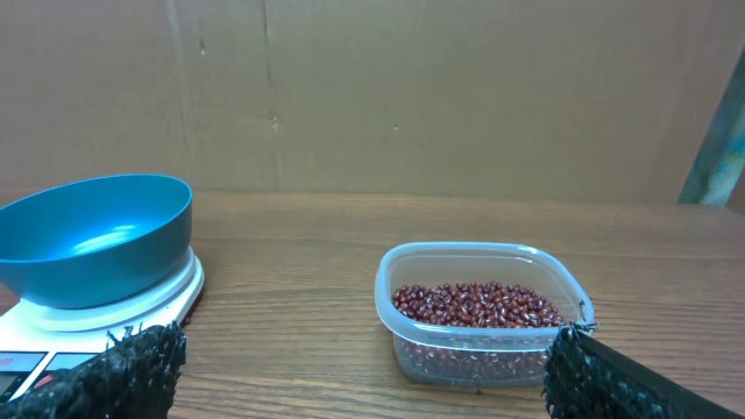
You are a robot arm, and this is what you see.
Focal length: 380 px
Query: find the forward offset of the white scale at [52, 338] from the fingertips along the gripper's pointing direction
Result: Roughly 16.1 cm
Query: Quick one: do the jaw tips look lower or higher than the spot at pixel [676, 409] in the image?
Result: Higher
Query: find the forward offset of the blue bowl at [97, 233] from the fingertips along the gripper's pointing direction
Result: Roughly 28.2 cm
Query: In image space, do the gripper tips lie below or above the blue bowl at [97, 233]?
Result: Below
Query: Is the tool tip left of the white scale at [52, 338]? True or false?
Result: False
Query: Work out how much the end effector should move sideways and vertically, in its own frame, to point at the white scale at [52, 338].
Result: 26.1 cm left, 15.4 cm down
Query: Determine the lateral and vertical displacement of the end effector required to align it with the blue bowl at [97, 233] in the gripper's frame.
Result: 29.6 cm left, 12.2 cm down
